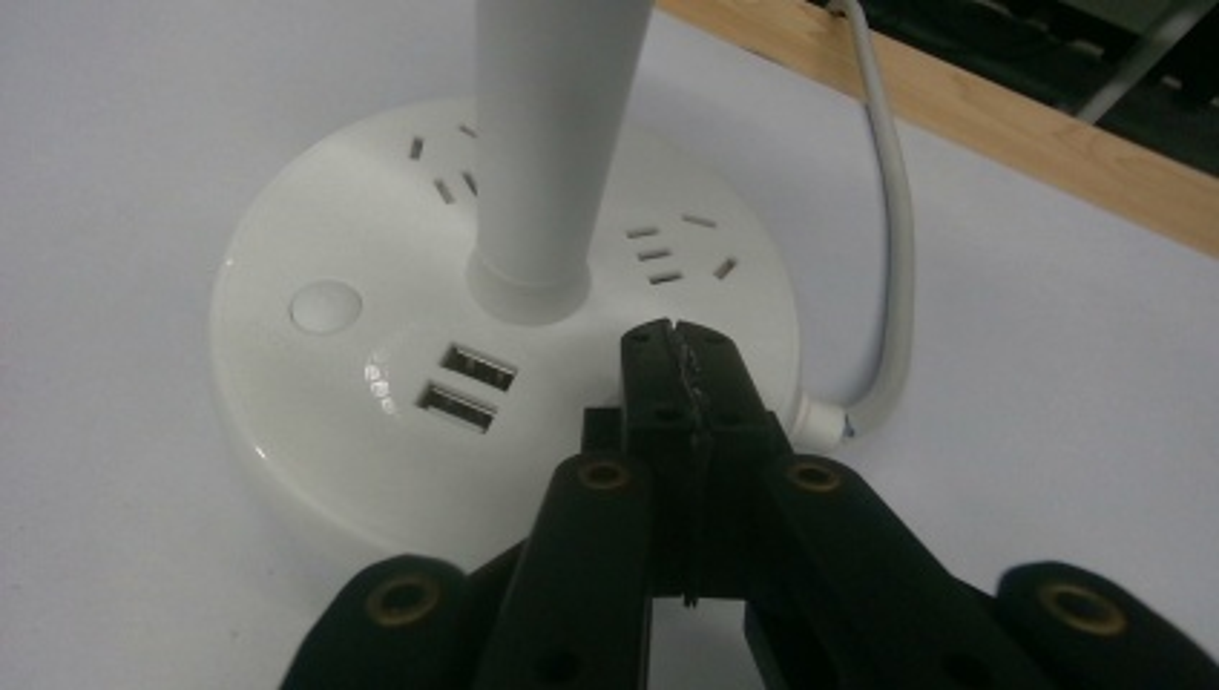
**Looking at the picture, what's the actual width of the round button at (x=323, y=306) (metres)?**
0.012 metres

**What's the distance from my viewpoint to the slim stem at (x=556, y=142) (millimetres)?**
78 millimetres

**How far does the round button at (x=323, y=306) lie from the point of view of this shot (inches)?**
4.5 inches

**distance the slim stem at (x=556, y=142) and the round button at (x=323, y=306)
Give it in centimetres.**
6.1 centimetres

